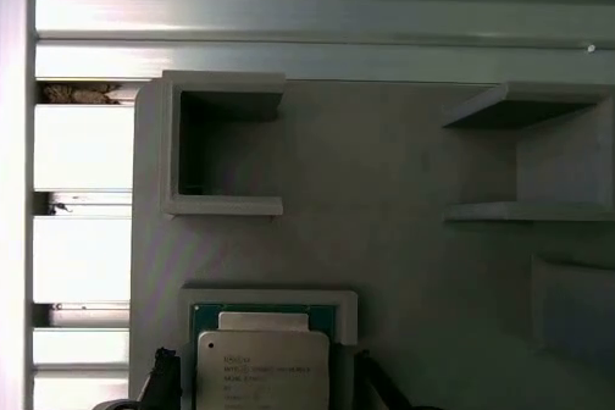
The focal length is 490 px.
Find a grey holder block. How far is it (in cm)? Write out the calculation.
Pixel: (566, 179)
Edge pixels: (533, 86), (533, 220)
Size in pixels = 220 - 86 = 134 px
Physical size ≈ 3.7 cm
Distance = focal length * physical size / size in pixels = 490 * 3.7 / 134 = 13.5 cm
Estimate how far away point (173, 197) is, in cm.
12.7
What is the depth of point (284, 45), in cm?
17.4
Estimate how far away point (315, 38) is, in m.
0.174
